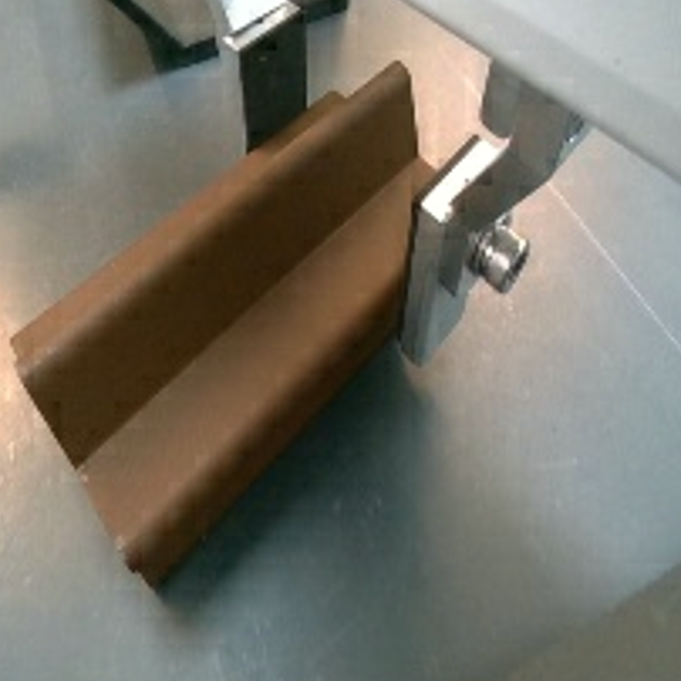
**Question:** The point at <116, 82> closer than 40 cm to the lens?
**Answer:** yep

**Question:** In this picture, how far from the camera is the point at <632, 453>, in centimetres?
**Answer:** 14.0

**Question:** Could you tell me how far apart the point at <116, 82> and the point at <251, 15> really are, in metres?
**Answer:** 0.109

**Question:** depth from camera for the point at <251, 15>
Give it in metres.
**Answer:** 0.136

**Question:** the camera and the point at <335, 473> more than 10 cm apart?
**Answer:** yep

